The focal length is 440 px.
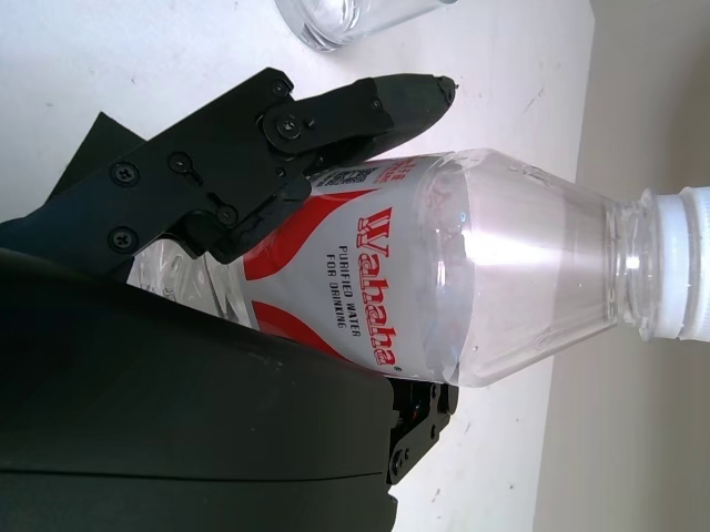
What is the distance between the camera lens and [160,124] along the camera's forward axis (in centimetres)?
18.8

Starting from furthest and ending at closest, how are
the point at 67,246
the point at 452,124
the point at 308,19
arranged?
the point at 452,124 > the point at 308,19 > the point at 67,246

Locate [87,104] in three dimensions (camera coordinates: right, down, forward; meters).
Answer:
(-0.107, -0.063, 0.166)

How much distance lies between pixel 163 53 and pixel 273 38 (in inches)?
2.60

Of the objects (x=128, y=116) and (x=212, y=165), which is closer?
(x=212, y=165)

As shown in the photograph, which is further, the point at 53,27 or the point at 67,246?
the point at 53,27

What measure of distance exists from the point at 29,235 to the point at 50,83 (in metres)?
0.133

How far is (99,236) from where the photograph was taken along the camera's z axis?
6.5 centimetres

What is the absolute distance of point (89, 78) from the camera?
16.7 centimetres

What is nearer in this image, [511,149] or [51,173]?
[51,173]

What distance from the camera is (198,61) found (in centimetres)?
20.1

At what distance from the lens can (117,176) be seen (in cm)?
6.8

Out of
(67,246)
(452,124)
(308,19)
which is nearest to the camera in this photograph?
(67,246)

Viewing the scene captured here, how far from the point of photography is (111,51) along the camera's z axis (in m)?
0.173

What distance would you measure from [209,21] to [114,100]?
0.064m

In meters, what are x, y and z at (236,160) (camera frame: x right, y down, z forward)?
(-0.023, -0.019, 0.078)

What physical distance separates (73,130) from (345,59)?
0.168m

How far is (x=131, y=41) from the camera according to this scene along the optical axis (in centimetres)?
17.8

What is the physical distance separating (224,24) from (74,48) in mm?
72

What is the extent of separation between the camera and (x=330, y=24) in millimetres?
246

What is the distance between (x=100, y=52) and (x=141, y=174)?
0.140m

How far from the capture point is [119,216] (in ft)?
0.220

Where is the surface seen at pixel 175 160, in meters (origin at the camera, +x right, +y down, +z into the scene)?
(-0.031, -0.018, 0.073)
